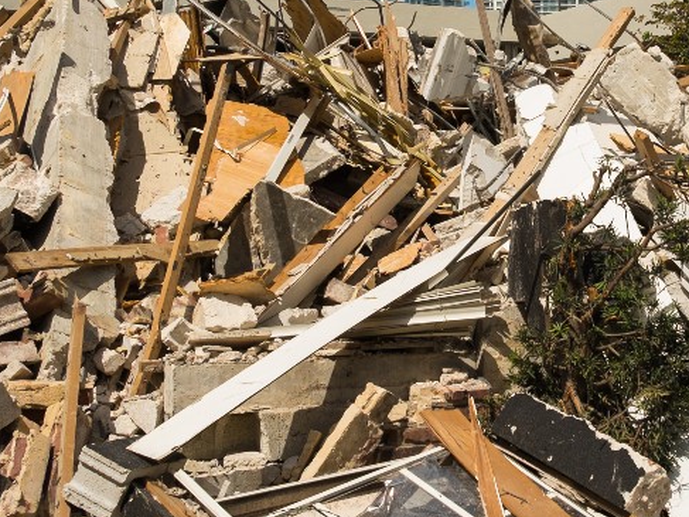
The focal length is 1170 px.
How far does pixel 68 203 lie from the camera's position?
7.43 meters

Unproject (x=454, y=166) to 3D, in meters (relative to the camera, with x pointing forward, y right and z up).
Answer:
(8.33, 0.79, 0.65)

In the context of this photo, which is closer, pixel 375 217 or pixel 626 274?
pixel 626 274

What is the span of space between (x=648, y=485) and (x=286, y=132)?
4.17 metres

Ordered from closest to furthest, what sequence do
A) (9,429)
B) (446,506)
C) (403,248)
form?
(446,506) → (9,429) → (403,248)

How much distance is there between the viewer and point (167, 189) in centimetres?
804

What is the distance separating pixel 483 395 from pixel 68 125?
343 cm

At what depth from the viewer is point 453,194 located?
7718mm

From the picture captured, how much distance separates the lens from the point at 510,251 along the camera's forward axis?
622cm

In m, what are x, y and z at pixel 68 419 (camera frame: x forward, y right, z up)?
(5.80, -1.26, -0.75)

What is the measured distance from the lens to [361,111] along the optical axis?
834 cm

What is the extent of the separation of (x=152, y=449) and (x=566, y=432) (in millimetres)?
1830

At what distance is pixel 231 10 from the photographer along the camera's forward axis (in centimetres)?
1009

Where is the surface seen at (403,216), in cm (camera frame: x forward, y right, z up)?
(753, 39, 27)

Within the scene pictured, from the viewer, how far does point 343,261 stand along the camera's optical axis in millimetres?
6886

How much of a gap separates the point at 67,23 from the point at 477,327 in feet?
12.7

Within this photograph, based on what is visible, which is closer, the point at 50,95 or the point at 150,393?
the point at 150,393

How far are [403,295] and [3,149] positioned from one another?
10.1 feet

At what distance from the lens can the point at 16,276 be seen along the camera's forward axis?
708 centimetres

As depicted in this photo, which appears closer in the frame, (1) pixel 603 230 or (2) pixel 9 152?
(1) pixel 603 230

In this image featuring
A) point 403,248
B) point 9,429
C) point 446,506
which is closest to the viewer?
point 446,506

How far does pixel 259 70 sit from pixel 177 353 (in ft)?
11.6

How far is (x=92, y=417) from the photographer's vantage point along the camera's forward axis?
596cm
